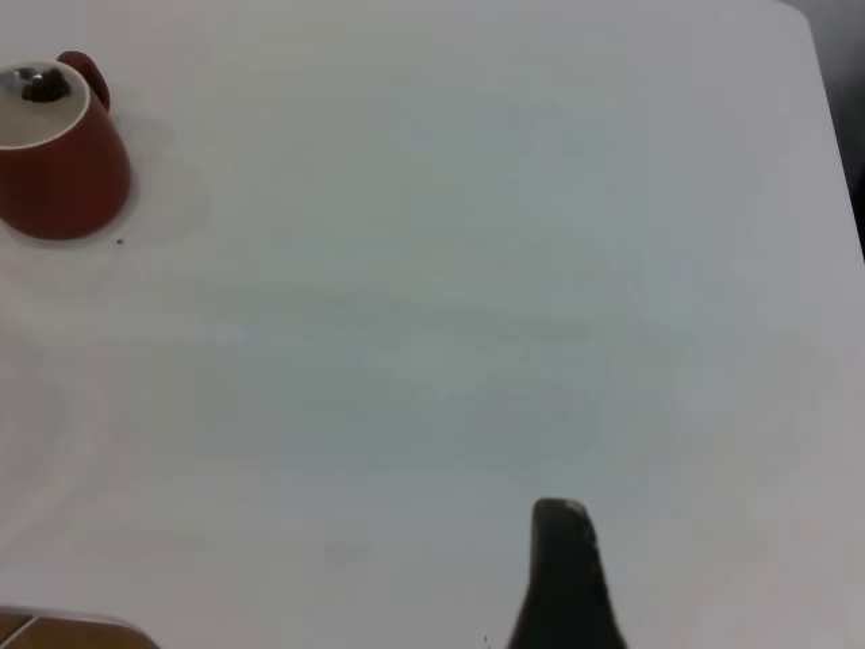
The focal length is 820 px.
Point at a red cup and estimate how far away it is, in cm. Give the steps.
Location: (64, 161)
Edges: (65, 53), (65, 238)
Size in pixels = 238 - 53 = 185 px
Real size: about 12.3 cm
Depth = focal length * real size / size in pixels = 820 * 12.3 / 185 = 54.5 cm
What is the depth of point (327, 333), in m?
0.53
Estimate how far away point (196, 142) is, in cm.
61.1
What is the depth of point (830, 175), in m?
0.61
